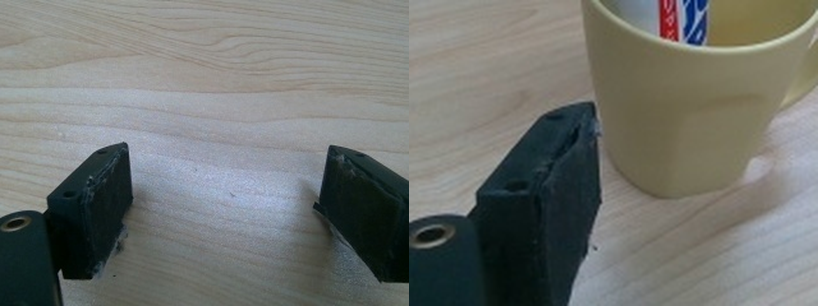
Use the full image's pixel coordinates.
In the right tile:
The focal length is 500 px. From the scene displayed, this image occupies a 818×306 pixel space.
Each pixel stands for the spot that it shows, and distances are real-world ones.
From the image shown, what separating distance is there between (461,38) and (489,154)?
0.271ft

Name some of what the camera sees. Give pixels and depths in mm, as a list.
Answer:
- yellow mug [707,82]: 156 mm

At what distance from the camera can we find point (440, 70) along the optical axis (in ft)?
0.905

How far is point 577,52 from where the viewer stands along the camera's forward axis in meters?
0.285

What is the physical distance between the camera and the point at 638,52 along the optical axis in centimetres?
15.4

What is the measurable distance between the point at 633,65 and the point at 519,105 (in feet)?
0.376

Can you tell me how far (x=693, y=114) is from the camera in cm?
17.2

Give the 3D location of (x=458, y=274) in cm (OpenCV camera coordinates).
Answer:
(-1.8, 1.4, 6.3)

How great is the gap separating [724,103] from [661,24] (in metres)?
0.035

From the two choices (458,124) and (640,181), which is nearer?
(640,181)

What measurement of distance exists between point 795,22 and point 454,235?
0.526 ft

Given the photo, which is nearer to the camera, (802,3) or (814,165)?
(802,3)

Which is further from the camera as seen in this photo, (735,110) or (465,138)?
(465,138)

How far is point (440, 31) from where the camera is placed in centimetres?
29.3

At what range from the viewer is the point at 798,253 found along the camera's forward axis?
0.707 feet

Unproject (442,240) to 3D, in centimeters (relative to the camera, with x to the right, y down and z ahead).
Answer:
(-2.2, 1.1, 7.0)

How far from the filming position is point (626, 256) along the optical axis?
216mm

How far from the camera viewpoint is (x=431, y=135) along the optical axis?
9.91 inches
